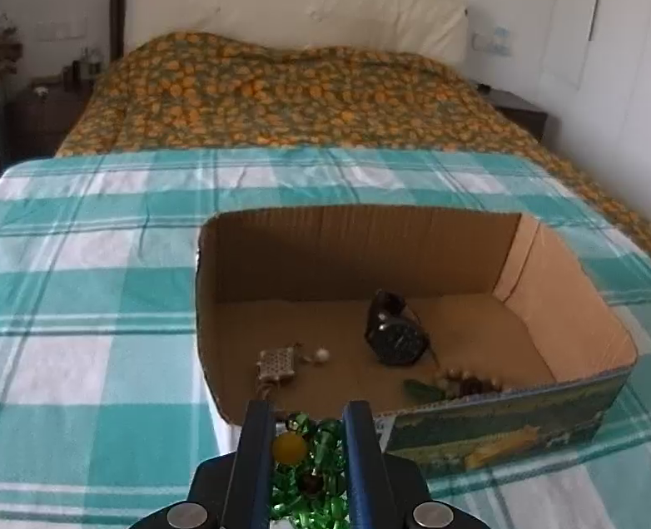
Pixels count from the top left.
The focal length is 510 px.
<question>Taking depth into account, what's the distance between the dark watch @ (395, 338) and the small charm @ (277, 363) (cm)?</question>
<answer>about 9.4 centimeters</answer>
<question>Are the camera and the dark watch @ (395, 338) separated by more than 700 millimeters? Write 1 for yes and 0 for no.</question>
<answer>0</answer>
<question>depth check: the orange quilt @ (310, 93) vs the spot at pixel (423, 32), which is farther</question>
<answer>the spot at pixel (423, 32)</answer>
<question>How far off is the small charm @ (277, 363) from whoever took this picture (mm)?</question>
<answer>about 372 millimeters</answer>
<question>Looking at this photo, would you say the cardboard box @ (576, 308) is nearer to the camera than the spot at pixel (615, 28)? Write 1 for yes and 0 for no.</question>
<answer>1</answer>
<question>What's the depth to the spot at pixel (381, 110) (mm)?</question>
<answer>about 2063 millimeters</answer>
